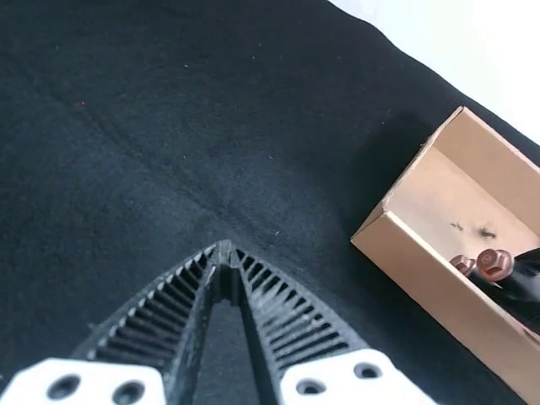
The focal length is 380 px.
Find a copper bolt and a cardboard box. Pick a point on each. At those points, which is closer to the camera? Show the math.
Copper bolt: pixel (495, 263), depth ≈ 21.3 cm
Cardboard box: pixel (469, 185), depth ≈ 31.4 cm
Comparison: 21.3 < 31.4
Closer to the camera: copper bolt
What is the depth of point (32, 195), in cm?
18.3
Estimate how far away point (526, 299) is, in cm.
20.0
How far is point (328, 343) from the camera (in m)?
0.081
